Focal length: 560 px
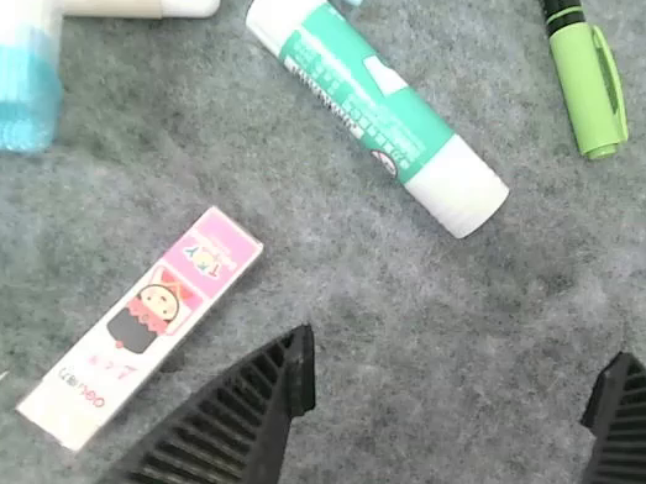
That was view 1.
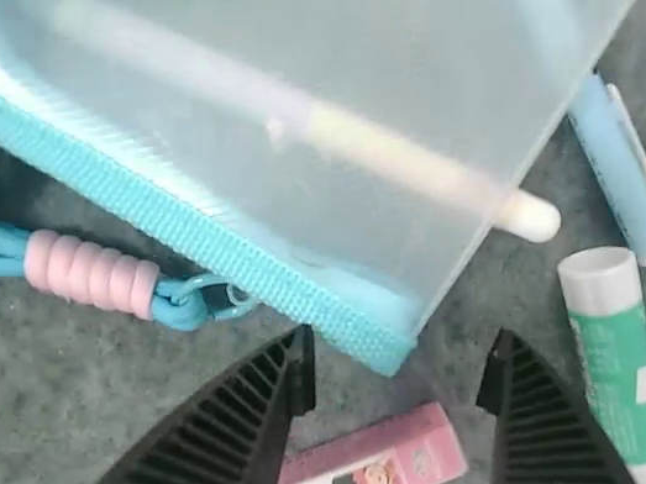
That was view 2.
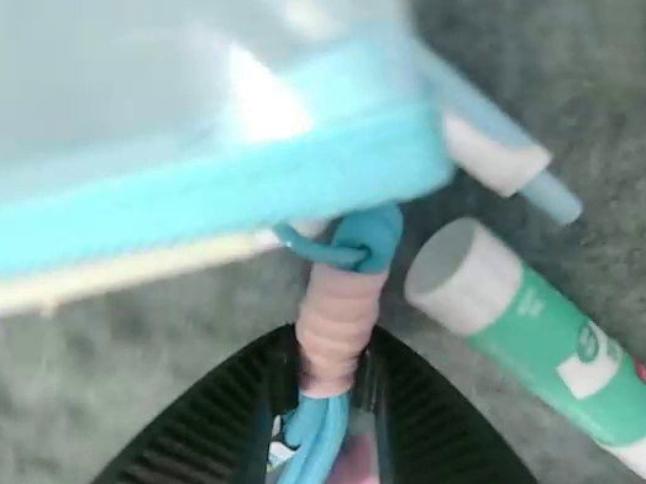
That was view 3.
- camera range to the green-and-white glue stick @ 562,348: 10 cm
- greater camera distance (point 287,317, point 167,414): point 287,317
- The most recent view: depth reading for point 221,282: 12 cm
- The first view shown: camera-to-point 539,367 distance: 16 cm
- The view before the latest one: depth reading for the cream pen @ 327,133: 15 cm
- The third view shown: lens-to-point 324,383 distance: 12 cm
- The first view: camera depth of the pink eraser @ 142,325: 12 cm
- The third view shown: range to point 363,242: 10 cm
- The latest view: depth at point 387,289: 12 cm
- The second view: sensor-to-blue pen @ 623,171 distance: 15 cm
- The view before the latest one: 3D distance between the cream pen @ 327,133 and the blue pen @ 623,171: 8 cm
